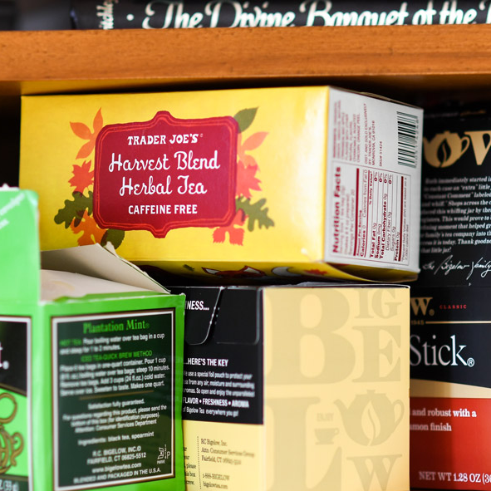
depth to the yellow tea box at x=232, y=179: 407 millimetres
